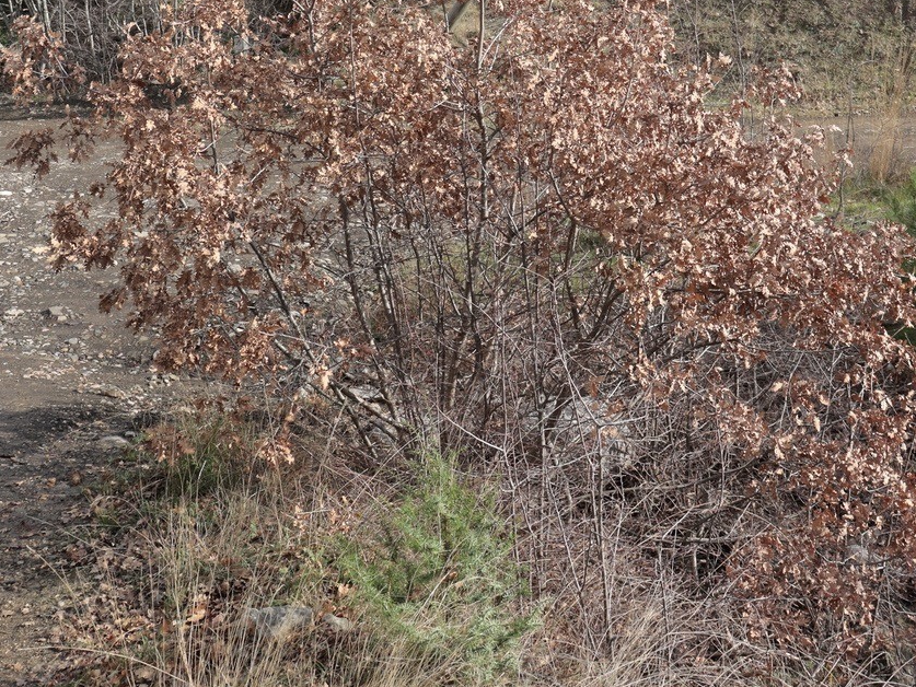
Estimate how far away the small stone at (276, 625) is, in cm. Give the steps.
Edges: (239, 623), (312, 623)
Actual size ~ 23.8 cm
Apparent size = 312 - 239 = 73 px
Focal length ~ 1180 px
Distance from the camera = focal length * actual size / apparent size = 1180 * 23.8 / 73 = 384.7 cm
